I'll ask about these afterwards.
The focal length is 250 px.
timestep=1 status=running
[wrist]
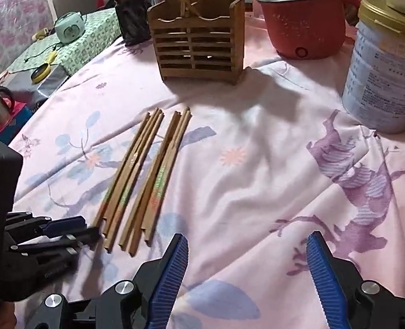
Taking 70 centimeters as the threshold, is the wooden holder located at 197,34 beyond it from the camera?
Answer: Nope
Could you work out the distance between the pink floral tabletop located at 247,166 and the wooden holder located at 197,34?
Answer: Roughly 22.2 centimeters.
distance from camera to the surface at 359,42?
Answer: 26.4 centimeters, roughly.
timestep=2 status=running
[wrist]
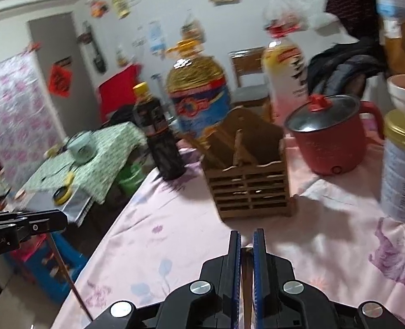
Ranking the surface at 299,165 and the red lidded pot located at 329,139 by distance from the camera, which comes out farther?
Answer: The more distant is the surface at 299,165.
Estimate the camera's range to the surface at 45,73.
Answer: About 234.6 centimeters.
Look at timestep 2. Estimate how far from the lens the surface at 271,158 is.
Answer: 44.9 centimeters from the camera.
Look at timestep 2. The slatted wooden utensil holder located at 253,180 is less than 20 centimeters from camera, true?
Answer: Nope
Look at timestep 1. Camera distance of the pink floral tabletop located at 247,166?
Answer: Looks like 29.5 centimeters.
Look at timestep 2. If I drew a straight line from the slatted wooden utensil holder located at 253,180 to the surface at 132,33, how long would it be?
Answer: About 288.4 centimeters.
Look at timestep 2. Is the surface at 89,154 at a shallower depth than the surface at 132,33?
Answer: Yep
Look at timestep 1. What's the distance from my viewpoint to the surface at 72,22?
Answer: I'd say 141.0 centimeters.
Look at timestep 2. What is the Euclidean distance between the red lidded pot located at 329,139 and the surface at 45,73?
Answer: I get 297.4 centimeters.
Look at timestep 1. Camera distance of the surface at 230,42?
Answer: That's 35.0 centimeters.
